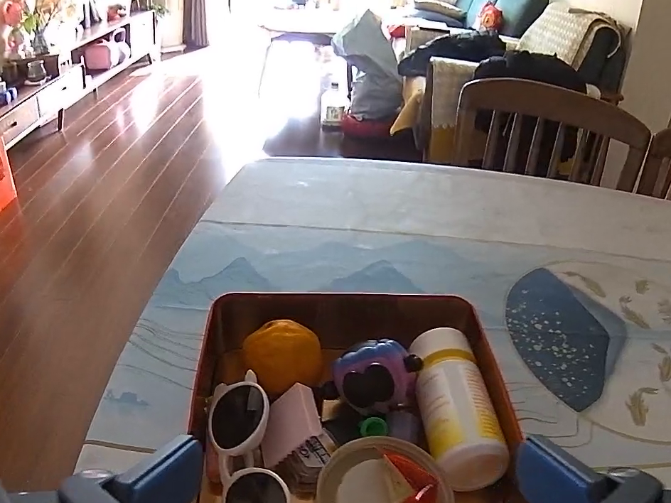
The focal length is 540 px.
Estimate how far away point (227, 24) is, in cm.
418.5
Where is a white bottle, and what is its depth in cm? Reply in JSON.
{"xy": [459, 419], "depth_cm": 30.3}
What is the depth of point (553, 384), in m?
0.405
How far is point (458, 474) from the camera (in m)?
0.292
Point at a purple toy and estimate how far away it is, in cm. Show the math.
Pixel: (372, 374)
Opposite edges: (351, 407), (400, 343)
Apparent size = √((400 - 351)² + (407 - 343)²) = 81 px
Real size ≈ 5.0 cm
Depth = focal length × real size / apparent size = 540 × 5.0 / 81 = 33.3 cm
